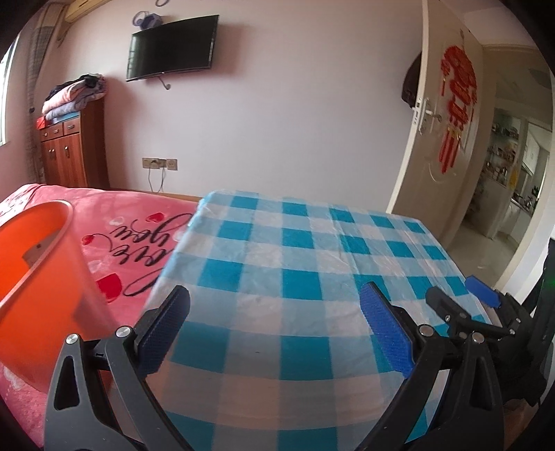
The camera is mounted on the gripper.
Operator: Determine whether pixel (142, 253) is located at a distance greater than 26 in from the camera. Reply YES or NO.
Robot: NO
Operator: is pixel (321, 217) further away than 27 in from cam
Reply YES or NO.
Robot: NO
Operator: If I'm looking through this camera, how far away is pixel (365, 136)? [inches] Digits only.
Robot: 50.7
